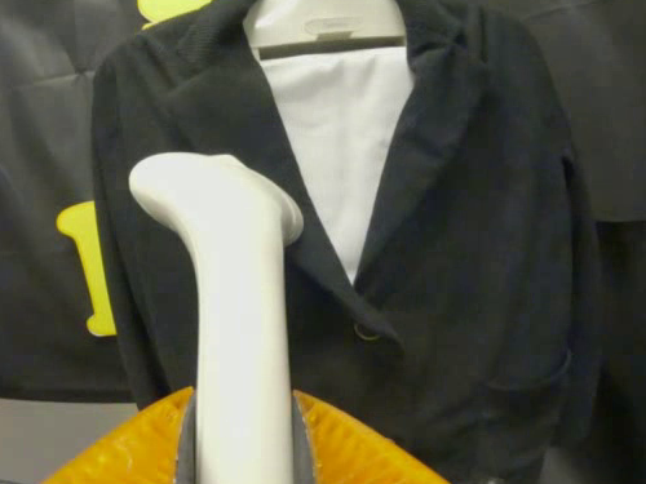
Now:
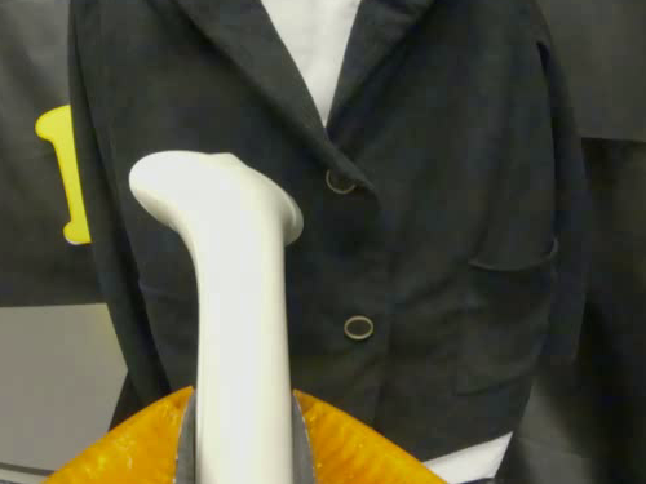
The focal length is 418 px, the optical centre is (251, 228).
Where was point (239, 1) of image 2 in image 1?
[270, 154]
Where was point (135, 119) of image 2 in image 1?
[169, 271]
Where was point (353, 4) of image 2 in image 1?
[383, 144]
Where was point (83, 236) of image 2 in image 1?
[108, 329]
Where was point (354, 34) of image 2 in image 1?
[385, 183]
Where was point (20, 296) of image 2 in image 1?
[44, 378]
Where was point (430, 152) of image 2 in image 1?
[455, 294]
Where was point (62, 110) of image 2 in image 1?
[84, 207]
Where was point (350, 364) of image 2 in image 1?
hidden
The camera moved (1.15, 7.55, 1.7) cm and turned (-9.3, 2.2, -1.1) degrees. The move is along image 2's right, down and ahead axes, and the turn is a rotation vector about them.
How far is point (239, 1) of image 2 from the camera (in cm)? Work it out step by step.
Same point in image 1: (270, 154)
Lens distortion: too large to triangulate
Estimated depth ≈ 24.9 cm
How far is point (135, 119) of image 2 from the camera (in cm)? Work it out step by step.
Same point in image 1: (169, 271)
Lens distortion: too large to triangulate
Estimated depth ≈ 28.1 cm
